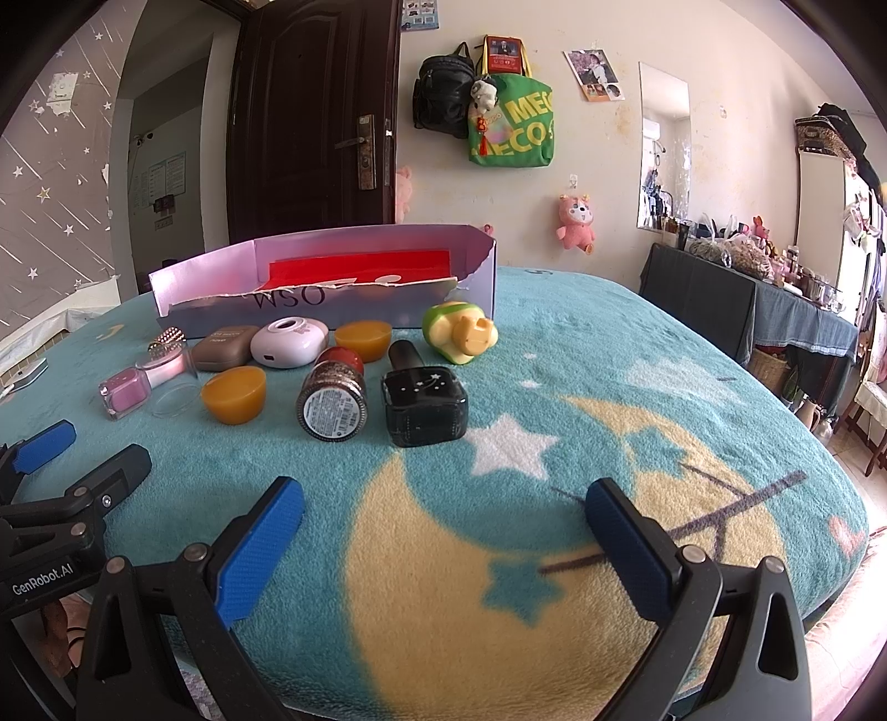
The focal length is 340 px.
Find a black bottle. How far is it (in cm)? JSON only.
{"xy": [424, 405], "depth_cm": 13.1}
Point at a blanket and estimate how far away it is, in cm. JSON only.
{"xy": [638, 400], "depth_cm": 16.5}
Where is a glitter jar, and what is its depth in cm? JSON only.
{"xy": [331, 402], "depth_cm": 13.3}
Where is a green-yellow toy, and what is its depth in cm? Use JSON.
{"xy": [459, 331], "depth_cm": 18.9}
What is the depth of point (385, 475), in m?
0.12
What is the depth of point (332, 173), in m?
0.92
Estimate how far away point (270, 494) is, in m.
0.09
